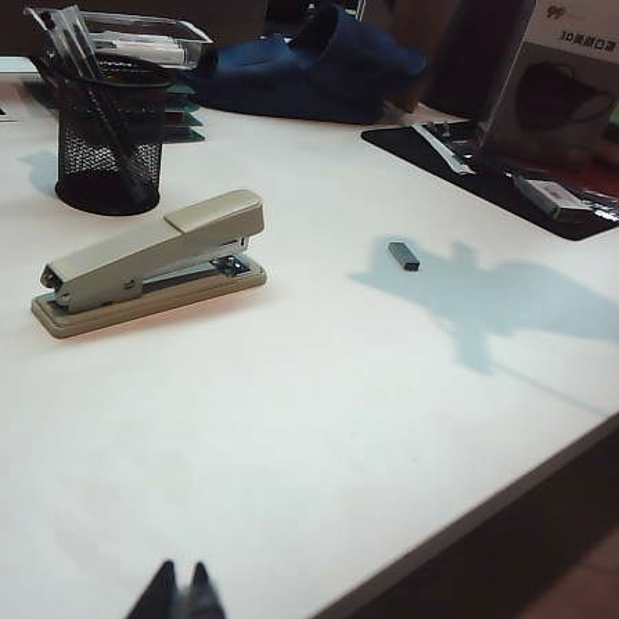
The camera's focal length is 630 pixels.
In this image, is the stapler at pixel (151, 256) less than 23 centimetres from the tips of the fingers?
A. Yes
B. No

B

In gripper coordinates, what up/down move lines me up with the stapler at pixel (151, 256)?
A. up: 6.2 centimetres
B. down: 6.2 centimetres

B

